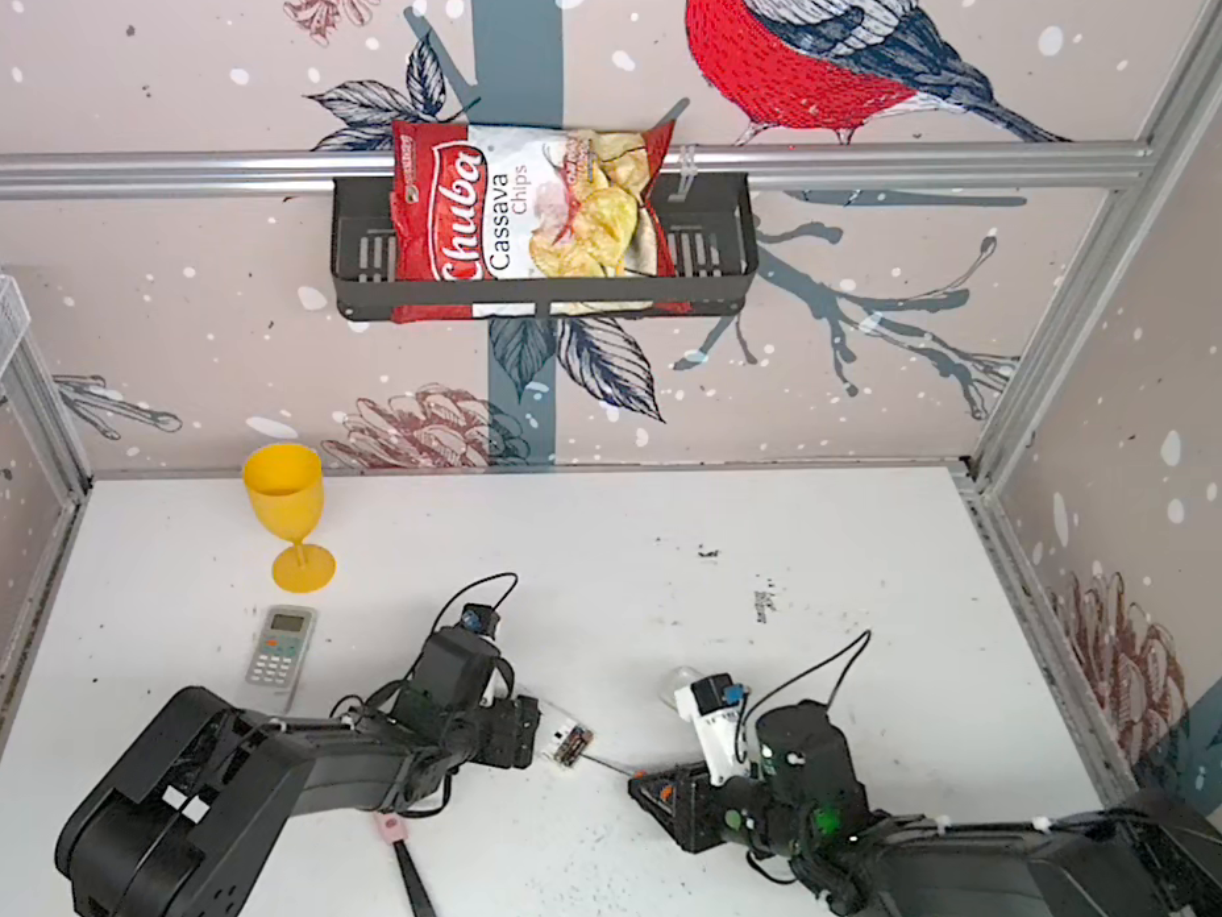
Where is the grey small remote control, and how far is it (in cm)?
(283, 644), 105.9 cm
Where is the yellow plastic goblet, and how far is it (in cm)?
(286, 480), 104.8 cm
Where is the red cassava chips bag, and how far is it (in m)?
(486, 220), 0.885 m
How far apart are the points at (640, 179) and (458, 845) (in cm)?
64.1
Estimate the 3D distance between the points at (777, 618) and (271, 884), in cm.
72.0
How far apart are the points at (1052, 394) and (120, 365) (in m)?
1.118
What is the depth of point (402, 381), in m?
1.187
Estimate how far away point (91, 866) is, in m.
0.513
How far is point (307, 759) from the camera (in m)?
0.547
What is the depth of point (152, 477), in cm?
127.0
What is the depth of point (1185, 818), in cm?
50.1
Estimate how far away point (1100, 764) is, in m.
1.000
